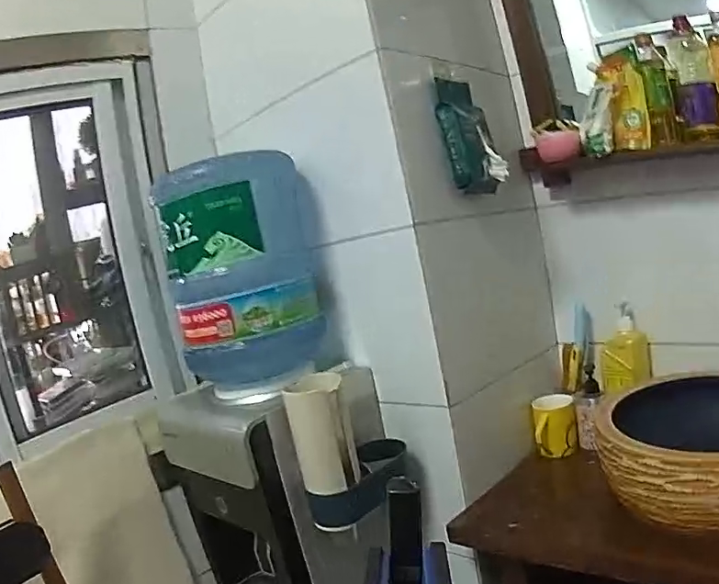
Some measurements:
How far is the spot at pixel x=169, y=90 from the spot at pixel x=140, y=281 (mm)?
427 mm

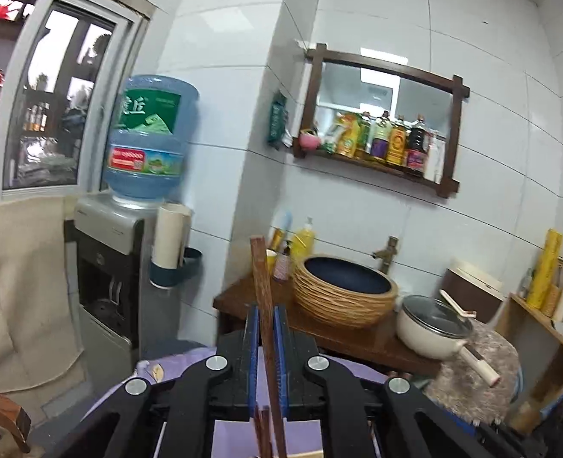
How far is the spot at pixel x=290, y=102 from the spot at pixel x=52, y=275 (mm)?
1144 mm

